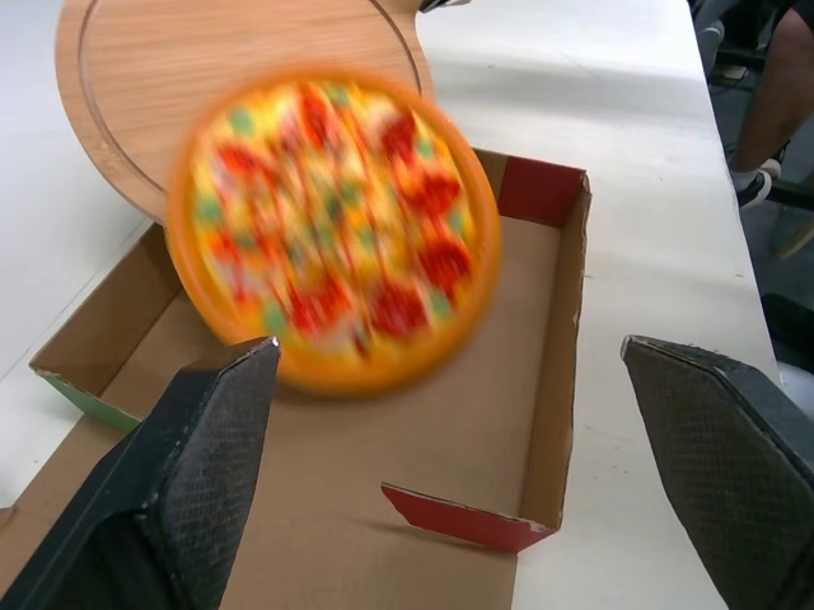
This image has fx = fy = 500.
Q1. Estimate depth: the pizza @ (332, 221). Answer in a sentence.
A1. Measured from the camera, the pizza @ (332, 221) is 245 mm away.

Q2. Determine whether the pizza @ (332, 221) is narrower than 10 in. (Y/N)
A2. Y

